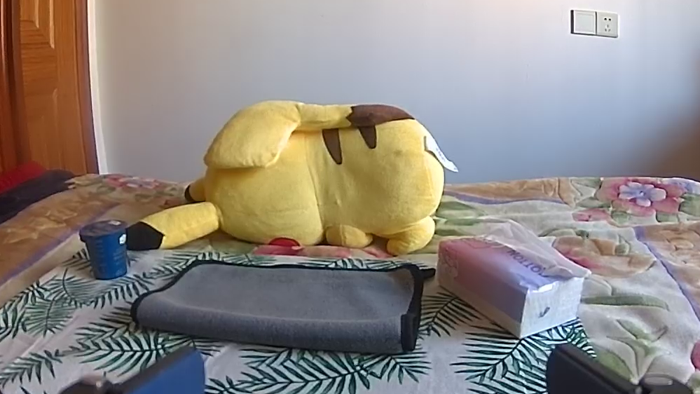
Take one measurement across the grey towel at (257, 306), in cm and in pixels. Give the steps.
Real span: about 30.2 cm
Edge pixels: (134, 304), (420, 309)
Apparent span = sqrt((420 - 134)^2 + (309 - 304)^2) = 286 px
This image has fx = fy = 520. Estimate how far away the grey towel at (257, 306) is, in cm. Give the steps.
Distance from the camera = focal length * real span / apparent span = 520 * 30.2 / 286 = 54.9 cm
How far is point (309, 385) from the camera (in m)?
0.42
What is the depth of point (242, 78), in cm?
179.6
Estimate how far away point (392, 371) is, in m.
0.45
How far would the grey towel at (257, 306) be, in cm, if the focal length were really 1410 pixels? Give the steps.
Distance from the camera = focal length * real span / apparent span = 1410 * 30.2 / 286 = 148.9 cm
